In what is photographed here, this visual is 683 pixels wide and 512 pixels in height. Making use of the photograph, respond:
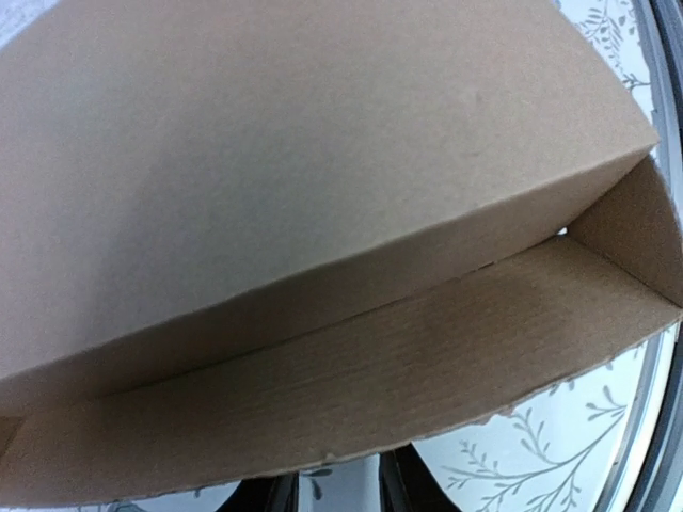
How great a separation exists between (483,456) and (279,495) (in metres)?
0.07

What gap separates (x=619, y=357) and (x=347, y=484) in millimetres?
108

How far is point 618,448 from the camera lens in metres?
0.09

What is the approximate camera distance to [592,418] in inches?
3.91

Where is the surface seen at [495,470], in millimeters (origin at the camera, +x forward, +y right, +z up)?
(100, 53, -75)

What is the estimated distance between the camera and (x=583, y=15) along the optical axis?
0.15m

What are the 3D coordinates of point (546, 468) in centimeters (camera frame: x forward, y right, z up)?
(9.7, 7.3, -7.6)

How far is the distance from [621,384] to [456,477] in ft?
0.23

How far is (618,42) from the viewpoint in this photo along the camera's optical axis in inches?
5.52

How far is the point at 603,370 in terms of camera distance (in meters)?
0.10

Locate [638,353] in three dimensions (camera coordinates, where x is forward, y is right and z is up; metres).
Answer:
(0.102, 0.114, -0.039)

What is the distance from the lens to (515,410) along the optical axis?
4.14 inches

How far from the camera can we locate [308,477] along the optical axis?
107 mm

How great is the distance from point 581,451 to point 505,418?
35 millimetres

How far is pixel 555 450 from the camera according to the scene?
99mm

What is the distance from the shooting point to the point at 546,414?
10.3cm
